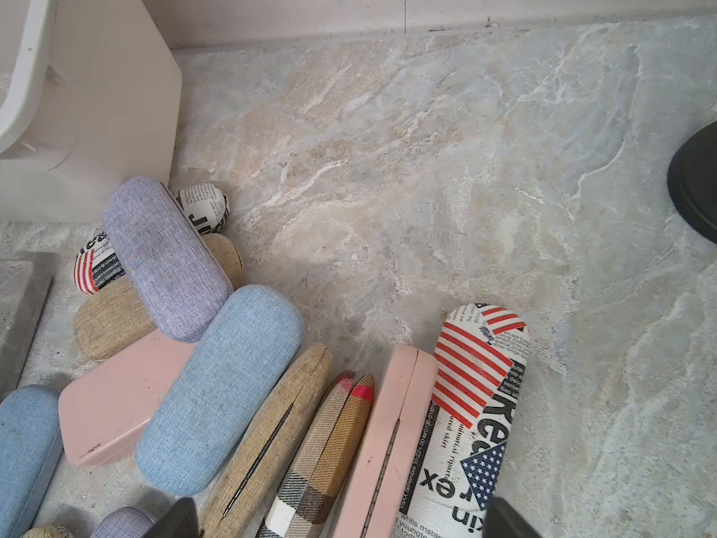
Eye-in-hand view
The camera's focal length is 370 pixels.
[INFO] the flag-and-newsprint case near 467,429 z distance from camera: 9in
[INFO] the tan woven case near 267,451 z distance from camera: 9in
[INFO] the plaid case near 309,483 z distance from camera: 8in
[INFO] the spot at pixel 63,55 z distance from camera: 11in
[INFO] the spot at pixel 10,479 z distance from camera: 11in
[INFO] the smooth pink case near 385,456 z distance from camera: 8in
